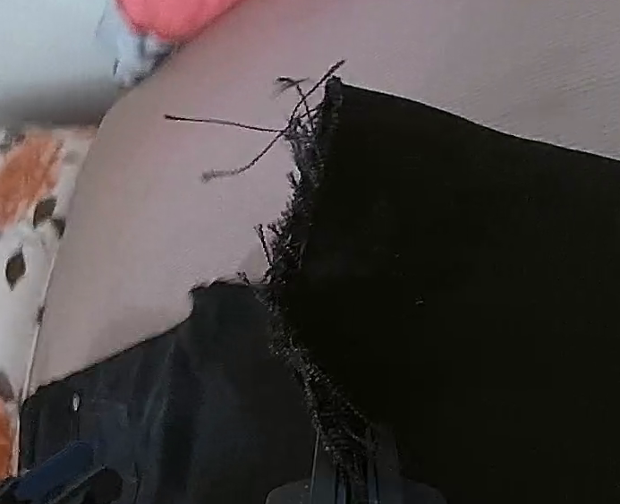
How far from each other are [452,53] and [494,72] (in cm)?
3.7

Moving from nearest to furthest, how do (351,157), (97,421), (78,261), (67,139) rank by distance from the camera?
(351,157) → (97,421) → (78,261) → (67,139)

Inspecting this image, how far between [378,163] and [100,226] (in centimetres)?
54.8

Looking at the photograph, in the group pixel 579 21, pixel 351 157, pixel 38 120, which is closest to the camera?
pixel 351 157

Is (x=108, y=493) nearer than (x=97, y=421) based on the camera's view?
Yes

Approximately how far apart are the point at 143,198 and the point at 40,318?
1.005 feet

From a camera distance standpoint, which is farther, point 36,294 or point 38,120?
point 38,120

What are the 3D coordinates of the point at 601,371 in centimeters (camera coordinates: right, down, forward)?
(8.6, 3.4, 14.4)

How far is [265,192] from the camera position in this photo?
37.0 cm

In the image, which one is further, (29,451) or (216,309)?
(29,451)

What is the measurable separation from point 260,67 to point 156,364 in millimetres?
255

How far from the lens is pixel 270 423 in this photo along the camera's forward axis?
26.9 cm

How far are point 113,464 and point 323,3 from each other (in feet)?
1.277

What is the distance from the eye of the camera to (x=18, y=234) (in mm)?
747

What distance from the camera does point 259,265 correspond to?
0.343 meters

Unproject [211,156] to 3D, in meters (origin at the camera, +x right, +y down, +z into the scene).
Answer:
(-0.083, -0.081, 0.456)

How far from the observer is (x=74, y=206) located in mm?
755

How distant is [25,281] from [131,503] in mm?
495

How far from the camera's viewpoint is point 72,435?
42.4cm

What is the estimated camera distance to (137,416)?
0.360 meters

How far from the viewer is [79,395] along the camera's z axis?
435mm

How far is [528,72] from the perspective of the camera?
24.0 centimetres

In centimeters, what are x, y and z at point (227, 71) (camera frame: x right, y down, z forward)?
(-7.8, -17.0, 49.7)
